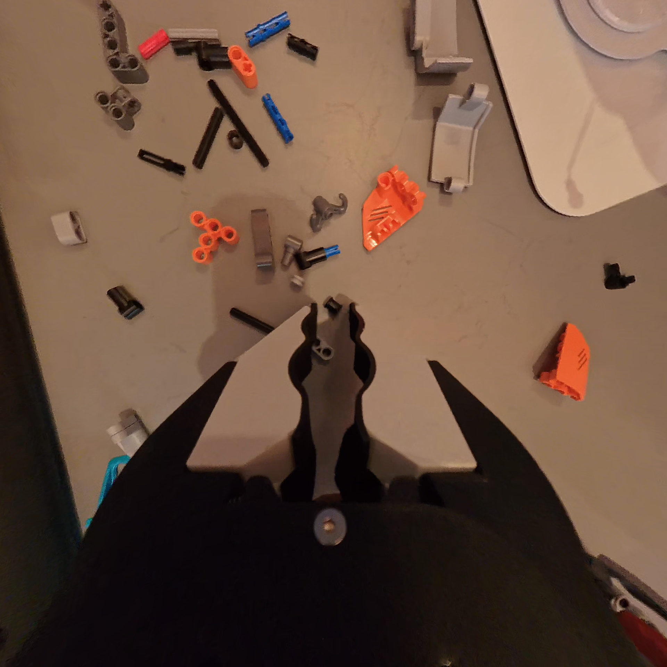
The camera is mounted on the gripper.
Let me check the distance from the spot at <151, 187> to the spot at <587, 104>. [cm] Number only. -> 25
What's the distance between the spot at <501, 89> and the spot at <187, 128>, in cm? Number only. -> 17
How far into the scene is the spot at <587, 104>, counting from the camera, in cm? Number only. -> 16
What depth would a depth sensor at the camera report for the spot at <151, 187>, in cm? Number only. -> 14
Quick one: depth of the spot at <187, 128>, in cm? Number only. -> 14
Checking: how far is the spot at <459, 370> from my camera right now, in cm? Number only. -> 17
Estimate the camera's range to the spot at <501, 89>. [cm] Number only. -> 16
